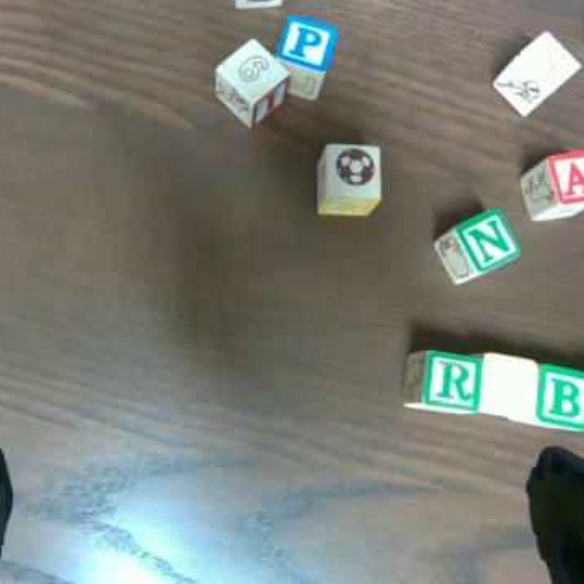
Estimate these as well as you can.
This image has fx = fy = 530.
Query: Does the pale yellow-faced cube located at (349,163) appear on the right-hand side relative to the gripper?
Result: Yes
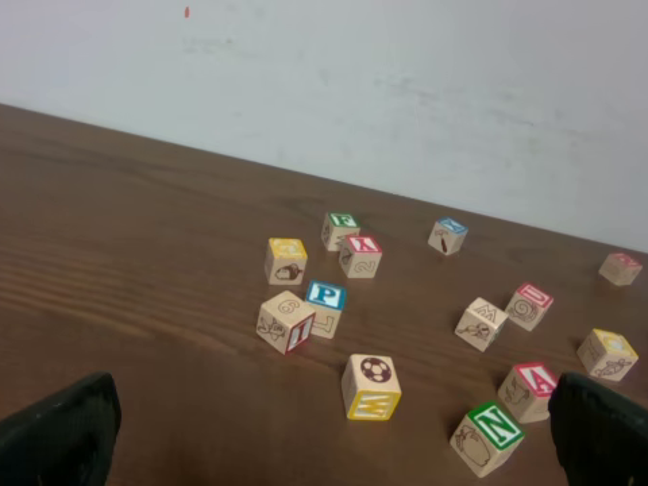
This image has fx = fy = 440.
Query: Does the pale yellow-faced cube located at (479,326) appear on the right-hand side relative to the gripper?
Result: Yes
